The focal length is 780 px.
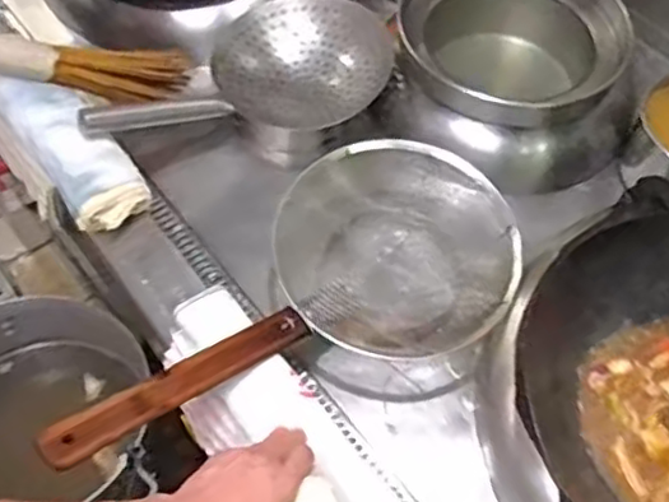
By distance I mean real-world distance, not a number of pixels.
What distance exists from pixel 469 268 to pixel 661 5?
732 mm

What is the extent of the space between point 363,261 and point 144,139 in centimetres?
36.7

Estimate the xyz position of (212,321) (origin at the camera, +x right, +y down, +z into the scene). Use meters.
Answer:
(-0.134, 0.078, 0.858)

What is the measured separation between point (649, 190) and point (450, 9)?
0.415 metres

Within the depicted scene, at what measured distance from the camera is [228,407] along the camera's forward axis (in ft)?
2.655

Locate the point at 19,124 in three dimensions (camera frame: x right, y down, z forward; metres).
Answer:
(-0.387, -0.156, 0.961)

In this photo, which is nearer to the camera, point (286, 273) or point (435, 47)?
point (286, 273)

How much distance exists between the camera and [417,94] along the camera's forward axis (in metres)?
1.090

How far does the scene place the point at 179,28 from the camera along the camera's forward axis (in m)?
1.161

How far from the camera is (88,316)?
110.4 centimetres

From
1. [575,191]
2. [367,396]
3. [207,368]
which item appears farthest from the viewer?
[575,191]

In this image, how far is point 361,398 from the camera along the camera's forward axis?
91.3cm

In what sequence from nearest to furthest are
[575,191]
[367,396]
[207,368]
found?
[207,368]
[367,396]
[575,191]

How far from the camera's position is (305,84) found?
1117mm

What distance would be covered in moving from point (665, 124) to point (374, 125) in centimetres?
39.5

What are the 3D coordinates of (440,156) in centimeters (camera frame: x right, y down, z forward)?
(13.7, -12.3, 101.1)

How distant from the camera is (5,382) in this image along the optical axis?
3.661ft

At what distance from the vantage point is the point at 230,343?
0.807 meters

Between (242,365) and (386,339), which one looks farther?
(386,339)

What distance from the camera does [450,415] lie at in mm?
910

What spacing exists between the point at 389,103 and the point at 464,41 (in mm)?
167

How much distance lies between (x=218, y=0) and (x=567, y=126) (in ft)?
1.758
